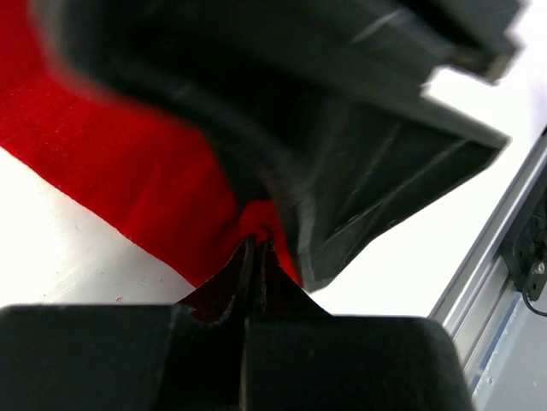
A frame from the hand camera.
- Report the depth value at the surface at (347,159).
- 3.2 in from the camera.
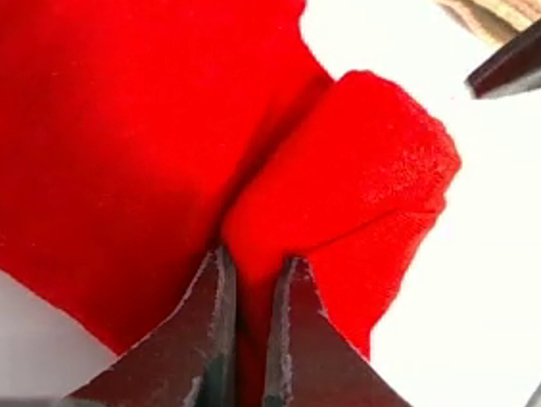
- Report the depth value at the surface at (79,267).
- 5.3 in from the camera.
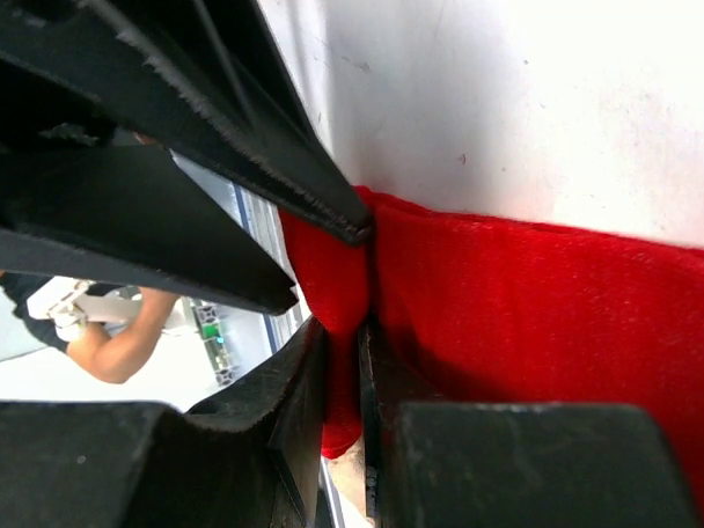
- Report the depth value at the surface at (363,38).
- 5.0 in from the camera.
